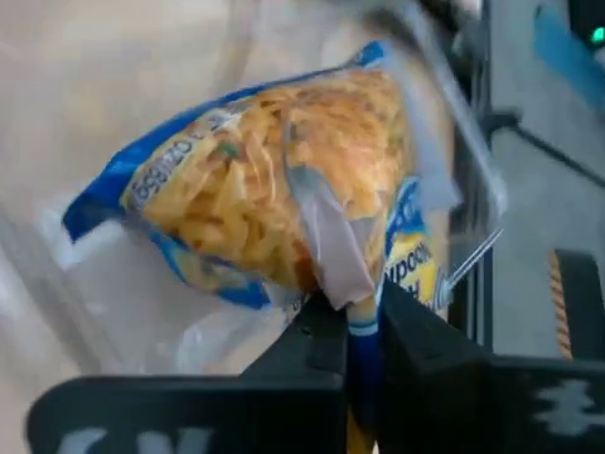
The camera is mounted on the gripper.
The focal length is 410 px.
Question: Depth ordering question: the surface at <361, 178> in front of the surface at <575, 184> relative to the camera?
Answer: Yep.

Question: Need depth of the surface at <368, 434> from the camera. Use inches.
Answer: 3.2 inches.

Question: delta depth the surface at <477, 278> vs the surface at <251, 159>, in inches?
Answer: 11.3 inches.

